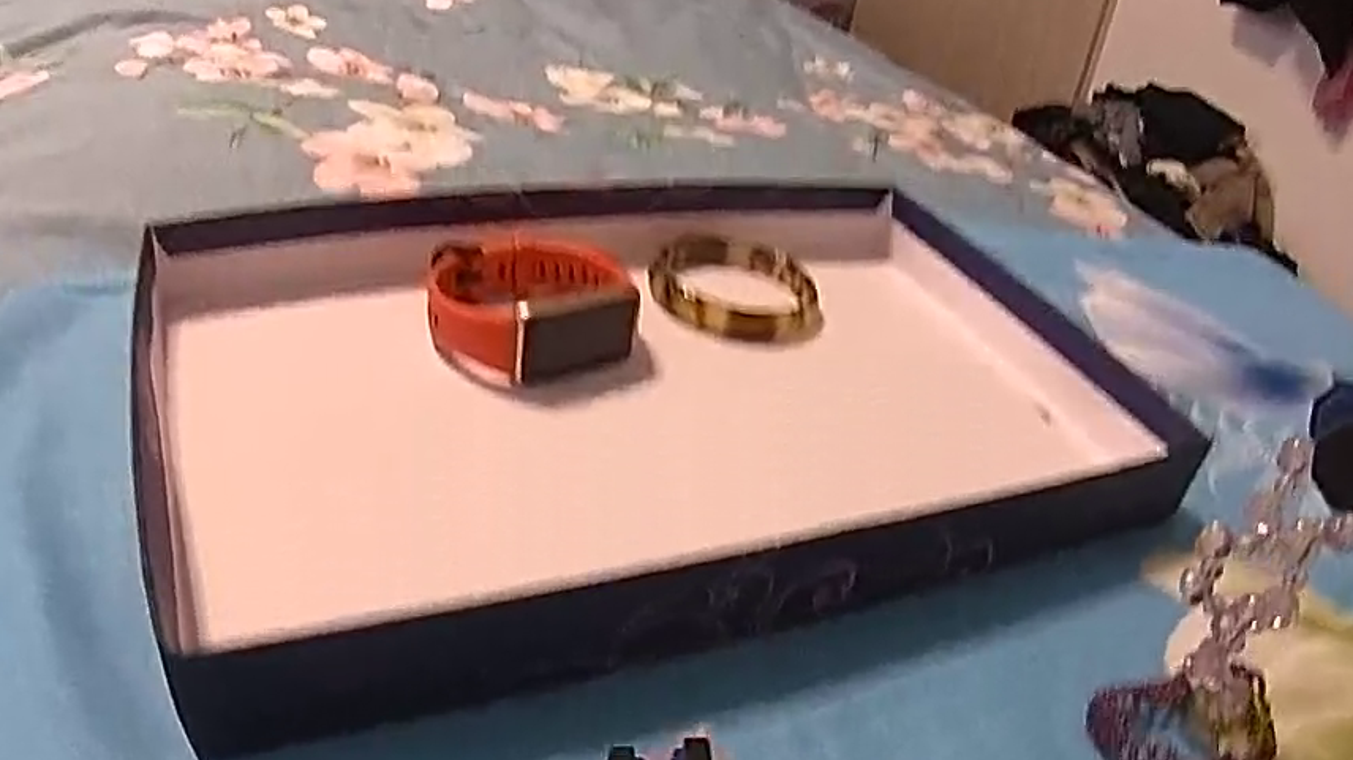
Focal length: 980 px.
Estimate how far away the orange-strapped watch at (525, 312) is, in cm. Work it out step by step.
Real size ≈ 6.3 cm
Endpoints: (427, 312), (639, 312)
Size in pixels = 639 − 427 = 212 px
Depth = focal length × real size / size in pixels = 980 × 6.3 / 212 = 29.1 cm
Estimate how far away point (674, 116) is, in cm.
79.9
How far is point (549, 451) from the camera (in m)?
0.263
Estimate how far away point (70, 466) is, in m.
0.224
